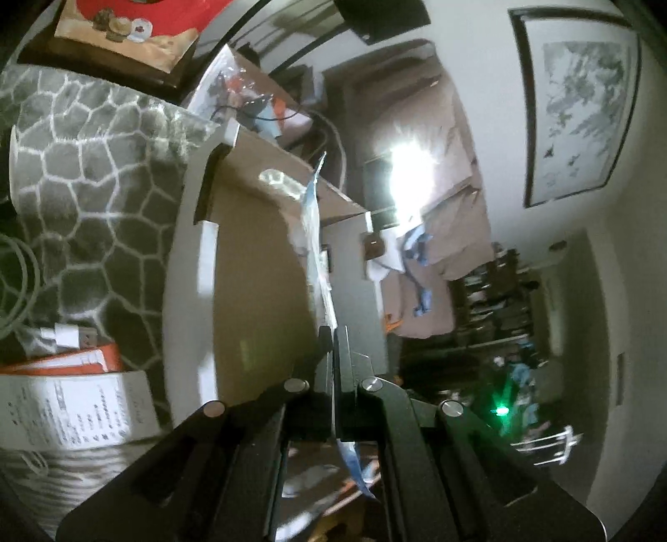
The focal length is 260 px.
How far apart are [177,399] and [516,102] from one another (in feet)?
4.861

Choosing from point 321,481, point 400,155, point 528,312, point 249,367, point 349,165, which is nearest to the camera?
point 249,367

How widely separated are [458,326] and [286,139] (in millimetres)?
2203

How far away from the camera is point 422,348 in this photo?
249.8 centimetres

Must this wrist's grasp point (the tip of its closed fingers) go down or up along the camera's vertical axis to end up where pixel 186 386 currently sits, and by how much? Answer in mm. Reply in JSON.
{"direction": "down", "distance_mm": 21}

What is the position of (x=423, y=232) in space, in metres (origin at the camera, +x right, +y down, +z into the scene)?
(0.435, -0.175, 1.154)

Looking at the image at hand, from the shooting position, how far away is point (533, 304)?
3.210 meters

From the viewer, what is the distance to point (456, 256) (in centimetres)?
173.7

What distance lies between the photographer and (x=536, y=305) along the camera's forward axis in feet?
10.436

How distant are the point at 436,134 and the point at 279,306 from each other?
0.838 m

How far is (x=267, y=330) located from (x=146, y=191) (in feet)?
0.459

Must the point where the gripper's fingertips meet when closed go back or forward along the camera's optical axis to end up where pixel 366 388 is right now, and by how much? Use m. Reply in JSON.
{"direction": "back", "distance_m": 0.055}

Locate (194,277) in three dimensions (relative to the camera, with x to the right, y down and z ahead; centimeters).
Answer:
(-6.3, 0.4, 10.7)

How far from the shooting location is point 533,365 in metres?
2.233

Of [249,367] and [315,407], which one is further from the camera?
[249,367]

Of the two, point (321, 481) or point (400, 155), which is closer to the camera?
point (321, 481)

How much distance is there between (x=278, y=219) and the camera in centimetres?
23.7

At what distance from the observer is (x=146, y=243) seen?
132 millimetres

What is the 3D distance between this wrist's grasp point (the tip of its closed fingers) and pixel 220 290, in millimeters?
89

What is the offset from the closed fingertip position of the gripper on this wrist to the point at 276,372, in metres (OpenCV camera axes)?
(-0.044, 0.049, 0.064)

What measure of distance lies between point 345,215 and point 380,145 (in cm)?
57.0

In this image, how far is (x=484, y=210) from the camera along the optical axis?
1.359 metres

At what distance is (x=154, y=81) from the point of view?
0.297 m

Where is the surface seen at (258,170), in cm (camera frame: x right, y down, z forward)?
(-5.7, -7.8, 18.7)

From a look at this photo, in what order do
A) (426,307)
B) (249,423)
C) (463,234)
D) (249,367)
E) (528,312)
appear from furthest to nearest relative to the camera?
(528,312) → (463,234) → (426,307) → (249,367) → (249,423)

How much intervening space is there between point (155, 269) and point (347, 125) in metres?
0.634

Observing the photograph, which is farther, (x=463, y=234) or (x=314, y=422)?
(x=463, y=234)
